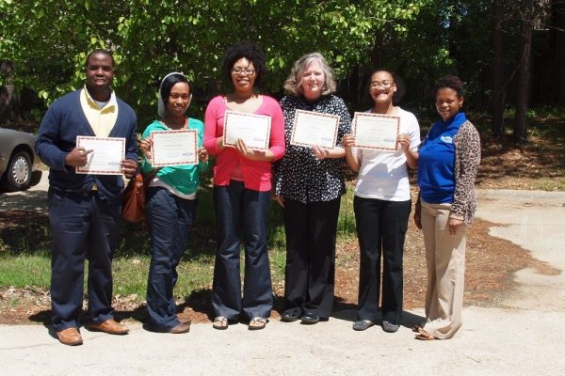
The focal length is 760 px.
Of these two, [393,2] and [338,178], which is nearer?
[338,178]

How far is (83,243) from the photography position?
17.3ft

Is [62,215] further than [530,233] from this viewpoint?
No

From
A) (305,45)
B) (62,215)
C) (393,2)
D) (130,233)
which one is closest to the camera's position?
(62,215)

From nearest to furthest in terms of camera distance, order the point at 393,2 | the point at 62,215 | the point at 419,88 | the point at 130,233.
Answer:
the point at 62,215 < the point at 130,233 < the point at 393,2 < the point at 419,88

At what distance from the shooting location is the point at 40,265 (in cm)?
768

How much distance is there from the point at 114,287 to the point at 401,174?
2866 mm

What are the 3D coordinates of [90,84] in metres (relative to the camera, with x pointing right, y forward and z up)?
(-1.32, 5.19, 0.71)

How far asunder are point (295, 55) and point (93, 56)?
341 cm

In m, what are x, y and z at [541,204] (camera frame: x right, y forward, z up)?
(4.18, 12.20, -0.27)

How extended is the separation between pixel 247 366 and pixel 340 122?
1909 millimetres

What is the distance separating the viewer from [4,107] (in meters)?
24.0

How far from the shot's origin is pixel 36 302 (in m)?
6.29

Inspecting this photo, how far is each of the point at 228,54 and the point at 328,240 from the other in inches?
62.4

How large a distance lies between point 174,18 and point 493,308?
13.4 feet

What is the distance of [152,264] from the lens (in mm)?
5527

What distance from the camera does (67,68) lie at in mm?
8398

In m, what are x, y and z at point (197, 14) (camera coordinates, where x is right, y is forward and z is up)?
(-0.87, 7.71, 1.77)

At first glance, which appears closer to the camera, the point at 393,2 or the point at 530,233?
the point at 530,233

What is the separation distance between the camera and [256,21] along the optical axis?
8.29m

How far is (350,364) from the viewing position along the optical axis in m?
4.98

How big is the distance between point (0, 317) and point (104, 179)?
158cm

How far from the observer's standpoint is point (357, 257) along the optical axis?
8359 mm
